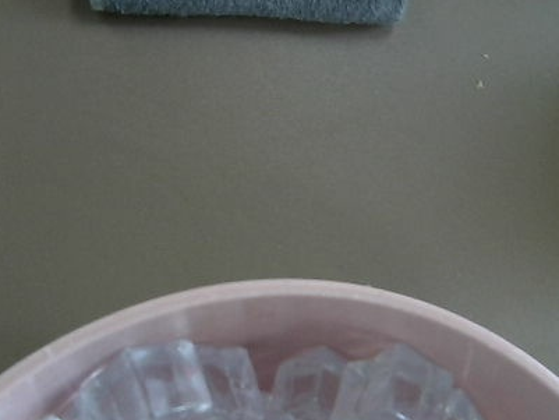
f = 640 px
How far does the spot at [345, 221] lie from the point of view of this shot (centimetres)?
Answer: Roughly 25.1 cm.
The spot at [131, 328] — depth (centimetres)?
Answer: Close to 13.3 cm.
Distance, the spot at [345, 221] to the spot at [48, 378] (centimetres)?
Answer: About 14.3 cm.
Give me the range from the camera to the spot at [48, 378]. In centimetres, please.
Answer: It's roughly 13.3 cm from the lens.
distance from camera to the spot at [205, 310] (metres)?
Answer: 0.139 m.
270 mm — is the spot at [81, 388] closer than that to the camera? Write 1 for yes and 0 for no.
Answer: 1
